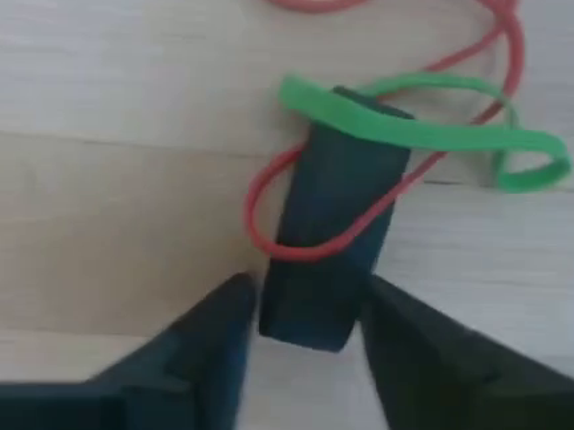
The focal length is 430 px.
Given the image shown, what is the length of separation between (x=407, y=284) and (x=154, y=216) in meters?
0.067

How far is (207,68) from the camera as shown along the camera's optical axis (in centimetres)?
10.1

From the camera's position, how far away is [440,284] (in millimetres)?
117

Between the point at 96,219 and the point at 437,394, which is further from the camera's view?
the point at 96,219

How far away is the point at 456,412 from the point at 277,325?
0.048m

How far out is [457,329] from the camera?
0.238ft

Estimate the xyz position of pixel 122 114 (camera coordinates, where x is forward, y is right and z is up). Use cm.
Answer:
(9.9, -3.8, 2.3)

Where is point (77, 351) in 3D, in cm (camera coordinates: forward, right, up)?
(10.5, -5.2, -3.4)

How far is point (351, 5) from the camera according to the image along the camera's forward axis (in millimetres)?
104

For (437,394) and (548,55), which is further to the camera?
(548,55)

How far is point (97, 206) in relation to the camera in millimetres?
101

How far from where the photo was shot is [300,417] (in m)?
0.116

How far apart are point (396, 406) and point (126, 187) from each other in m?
0.076

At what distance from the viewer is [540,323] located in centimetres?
12.3

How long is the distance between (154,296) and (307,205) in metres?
0.044

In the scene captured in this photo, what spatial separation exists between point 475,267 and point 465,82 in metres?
0.048

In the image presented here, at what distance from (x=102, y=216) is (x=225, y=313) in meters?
0.046

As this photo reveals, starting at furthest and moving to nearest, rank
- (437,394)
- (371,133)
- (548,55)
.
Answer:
(548,55)
(371,133)
(437,394)

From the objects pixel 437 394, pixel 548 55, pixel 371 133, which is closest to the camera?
pixel 437 394

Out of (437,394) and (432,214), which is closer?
(437,394)

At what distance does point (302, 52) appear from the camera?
103 millimetres

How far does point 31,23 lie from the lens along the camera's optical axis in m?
0.094

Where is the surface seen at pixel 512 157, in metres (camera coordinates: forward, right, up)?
(0.115, 0.058, 0.015)
